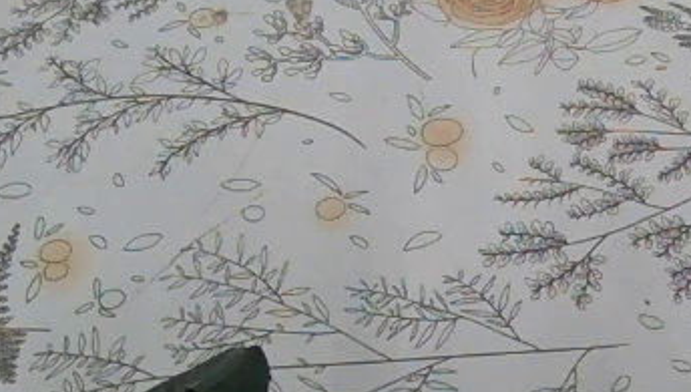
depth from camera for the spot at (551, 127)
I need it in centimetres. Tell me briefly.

Close to 26.7 cm.

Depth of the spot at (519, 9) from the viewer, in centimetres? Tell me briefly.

29.5 cm or so.

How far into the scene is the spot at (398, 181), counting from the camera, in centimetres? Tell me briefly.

The depth is 26.4 cm.

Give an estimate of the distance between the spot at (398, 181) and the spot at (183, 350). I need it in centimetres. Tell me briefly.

Roughly 7.8 cm.

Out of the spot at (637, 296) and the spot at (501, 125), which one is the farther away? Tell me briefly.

The spot at (501, 125) is further.

